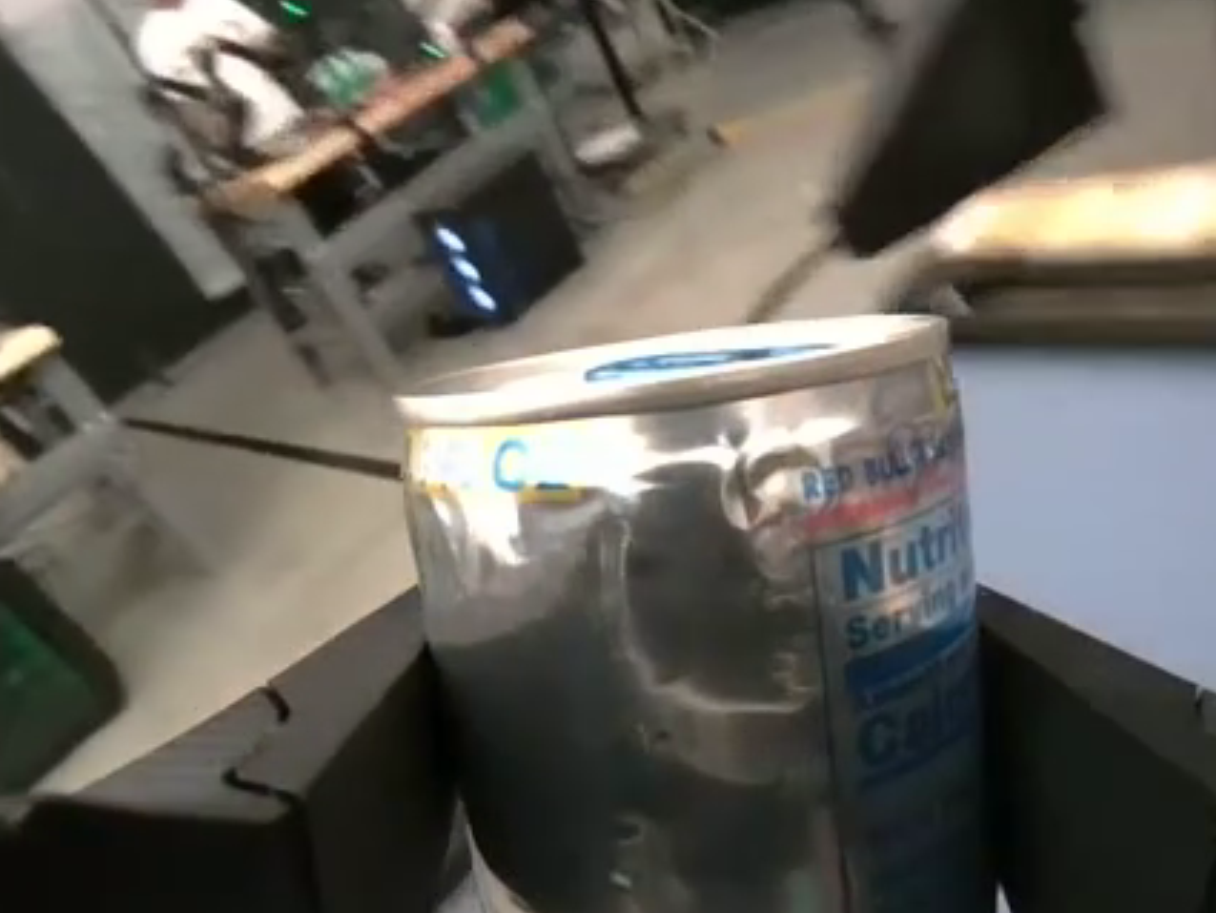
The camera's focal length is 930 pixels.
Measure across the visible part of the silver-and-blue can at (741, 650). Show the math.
Actual size ≈ 4.8 cm
Edges: (439, 674), (976, 633)
Size in pixels = √((976 − 439)² + (674 − 633)²) = 539 px
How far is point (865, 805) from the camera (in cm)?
7.8
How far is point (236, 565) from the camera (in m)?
2.611
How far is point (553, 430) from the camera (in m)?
0.074
